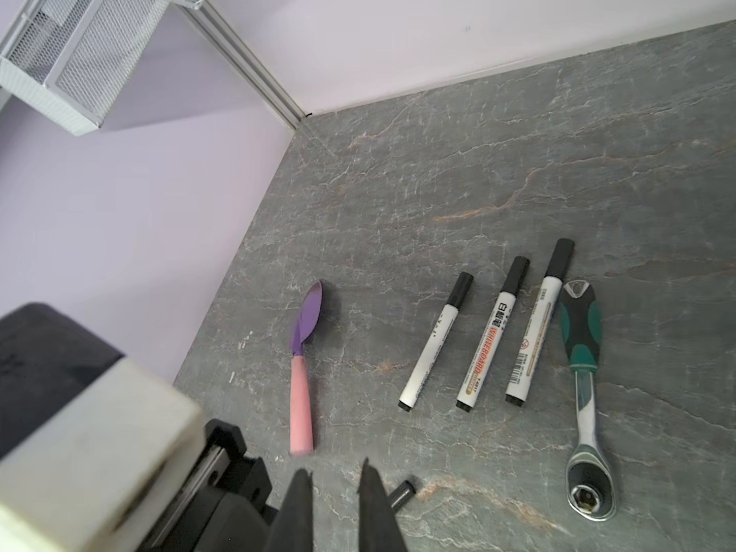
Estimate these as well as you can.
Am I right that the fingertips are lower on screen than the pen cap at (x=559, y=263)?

yes

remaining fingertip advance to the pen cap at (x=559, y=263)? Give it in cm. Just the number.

20.8

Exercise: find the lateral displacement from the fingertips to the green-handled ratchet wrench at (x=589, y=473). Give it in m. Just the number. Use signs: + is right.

0.166

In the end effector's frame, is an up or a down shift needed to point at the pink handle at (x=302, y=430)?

down

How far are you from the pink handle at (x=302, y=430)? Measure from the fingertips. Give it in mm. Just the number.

295

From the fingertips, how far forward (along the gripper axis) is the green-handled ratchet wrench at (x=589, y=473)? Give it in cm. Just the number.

8.8

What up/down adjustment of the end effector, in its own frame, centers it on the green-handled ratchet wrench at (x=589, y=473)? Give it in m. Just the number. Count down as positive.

0.105

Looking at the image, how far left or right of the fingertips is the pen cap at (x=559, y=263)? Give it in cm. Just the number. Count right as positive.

19.0

